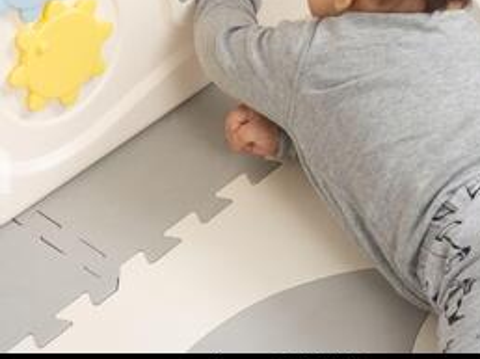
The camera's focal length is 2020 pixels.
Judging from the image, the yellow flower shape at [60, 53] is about 0.12 m long.
